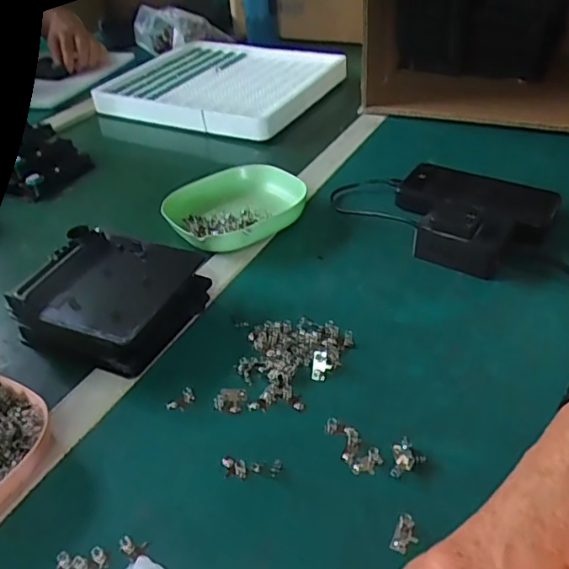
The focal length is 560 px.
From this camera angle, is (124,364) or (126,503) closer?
(126,503)

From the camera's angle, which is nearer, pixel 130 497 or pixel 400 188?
pixel 130 497

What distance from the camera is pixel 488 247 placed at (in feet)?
1.643

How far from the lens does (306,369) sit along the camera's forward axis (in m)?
0.427

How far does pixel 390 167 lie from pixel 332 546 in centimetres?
51.5

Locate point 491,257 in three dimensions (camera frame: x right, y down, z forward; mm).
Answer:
(187, -25, 505)

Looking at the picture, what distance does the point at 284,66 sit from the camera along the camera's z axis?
2.979 ft

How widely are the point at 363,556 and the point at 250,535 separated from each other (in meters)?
0.067

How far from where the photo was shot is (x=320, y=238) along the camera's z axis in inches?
22.20

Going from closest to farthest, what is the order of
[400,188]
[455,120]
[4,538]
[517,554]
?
1. [517,554]
2. [4,538]
3. [400,188]
4. [455,120]

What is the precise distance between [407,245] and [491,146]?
0.298 m

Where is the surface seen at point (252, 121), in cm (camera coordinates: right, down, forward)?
(-4.1, -21.3, 72.9)

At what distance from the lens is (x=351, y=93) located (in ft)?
2.872

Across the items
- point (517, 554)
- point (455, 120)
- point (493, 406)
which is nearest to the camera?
point (517, 554)

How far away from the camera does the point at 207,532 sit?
330mm

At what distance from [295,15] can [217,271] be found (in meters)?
0.687

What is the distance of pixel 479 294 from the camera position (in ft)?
1.626

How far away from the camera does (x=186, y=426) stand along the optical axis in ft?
1.295

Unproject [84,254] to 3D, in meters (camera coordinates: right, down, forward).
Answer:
(-0.173, -0.026, 0.483)

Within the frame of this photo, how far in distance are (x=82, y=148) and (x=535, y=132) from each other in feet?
1.917

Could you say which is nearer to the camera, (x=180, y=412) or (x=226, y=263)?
(x=180, y=412)

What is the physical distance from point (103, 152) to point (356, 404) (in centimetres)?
50.0

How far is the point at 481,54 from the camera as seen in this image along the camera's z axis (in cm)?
85.1
